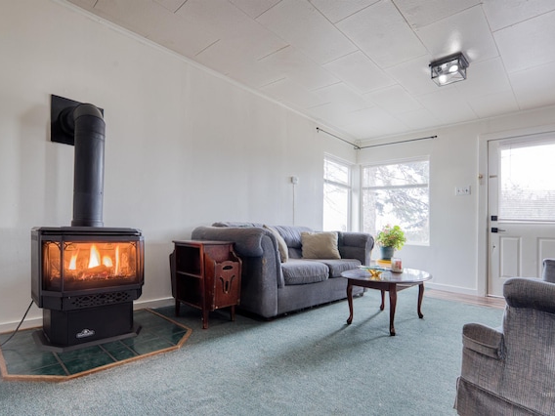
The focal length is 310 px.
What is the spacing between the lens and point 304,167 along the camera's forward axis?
4.70 metres

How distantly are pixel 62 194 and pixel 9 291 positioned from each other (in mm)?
762

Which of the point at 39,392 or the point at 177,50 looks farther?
the point at 177,50

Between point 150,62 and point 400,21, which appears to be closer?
point 400,21

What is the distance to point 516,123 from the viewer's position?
4.28 m

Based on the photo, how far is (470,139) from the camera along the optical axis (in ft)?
15.2

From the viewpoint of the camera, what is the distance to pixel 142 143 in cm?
289

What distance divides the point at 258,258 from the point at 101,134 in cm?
153

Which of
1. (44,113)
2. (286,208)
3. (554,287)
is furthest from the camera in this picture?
(286,208)

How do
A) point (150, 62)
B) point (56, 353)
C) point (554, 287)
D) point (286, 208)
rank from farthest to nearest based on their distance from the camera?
point (286, 208) → point (150, 62) → point (56, 353) → point (554, 287)

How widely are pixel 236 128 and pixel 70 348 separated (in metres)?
2.68

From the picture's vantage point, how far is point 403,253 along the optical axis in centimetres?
517

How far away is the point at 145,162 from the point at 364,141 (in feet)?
13.5

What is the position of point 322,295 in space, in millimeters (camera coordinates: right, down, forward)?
(460, 885, 3179)

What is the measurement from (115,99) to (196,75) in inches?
36.6

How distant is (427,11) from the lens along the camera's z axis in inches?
93.5

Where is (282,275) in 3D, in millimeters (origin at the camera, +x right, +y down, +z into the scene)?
(48, 600, 2776)

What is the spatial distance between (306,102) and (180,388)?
143 inches

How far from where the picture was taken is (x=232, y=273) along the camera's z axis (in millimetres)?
2608

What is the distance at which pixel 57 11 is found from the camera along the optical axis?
2421mm

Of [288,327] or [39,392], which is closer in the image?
[39,392]

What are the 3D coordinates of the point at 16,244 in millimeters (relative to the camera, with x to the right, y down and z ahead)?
(-1875, 263, 2246)

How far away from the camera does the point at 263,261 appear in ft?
8.59
